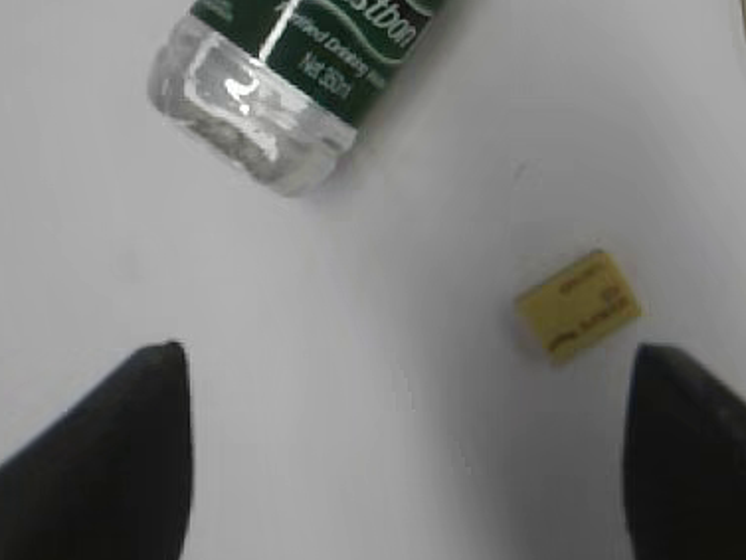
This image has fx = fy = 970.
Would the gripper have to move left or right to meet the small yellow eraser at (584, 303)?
Right.

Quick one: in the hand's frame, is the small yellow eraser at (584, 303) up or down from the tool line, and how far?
0.070 metres down.

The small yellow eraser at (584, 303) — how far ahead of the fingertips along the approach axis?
About 0.157 metres.

